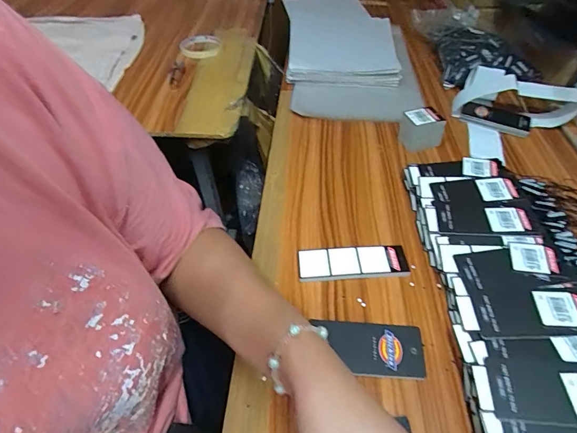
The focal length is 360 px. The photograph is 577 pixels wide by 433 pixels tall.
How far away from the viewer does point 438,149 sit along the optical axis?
0.574 metres

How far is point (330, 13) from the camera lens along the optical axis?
939mm

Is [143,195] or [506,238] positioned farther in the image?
[506,238]

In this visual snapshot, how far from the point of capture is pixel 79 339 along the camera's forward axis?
21.3 cm

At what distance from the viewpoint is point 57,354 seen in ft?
0.662

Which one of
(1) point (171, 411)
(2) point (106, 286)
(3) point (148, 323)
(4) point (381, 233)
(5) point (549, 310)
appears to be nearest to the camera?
(2) point (106, 286)

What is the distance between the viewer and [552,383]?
0.904ft

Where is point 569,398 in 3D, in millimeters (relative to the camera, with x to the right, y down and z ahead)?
(220, 142, 266)

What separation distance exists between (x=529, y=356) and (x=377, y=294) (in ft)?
0.466

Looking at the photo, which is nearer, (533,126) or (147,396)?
(147,396)

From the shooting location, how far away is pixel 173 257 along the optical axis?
12.77 inches

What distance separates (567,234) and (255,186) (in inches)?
20.89

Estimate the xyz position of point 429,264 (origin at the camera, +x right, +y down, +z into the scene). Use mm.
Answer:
(160, 54, 396)

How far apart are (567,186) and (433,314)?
30.2 cm

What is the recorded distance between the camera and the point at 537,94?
0.554m

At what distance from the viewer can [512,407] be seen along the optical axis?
269 millimetres

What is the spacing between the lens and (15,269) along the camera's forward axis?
185 mm

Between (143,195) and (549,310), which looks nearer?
(143,195)

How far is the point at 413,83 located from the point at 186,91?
413mm

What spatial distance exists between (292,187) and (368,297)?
7.58 inches

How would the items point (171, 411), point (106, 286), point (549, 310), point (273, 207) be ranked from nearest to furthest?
1. point (106, 286)
2. point (549, 310)
3. point (171, 411)
4. point (273, 207)

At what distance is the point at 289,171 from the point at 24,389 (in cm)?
38.8

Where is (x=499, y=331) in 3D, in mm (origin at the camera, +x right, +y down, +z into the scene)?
(189, 103, 310)
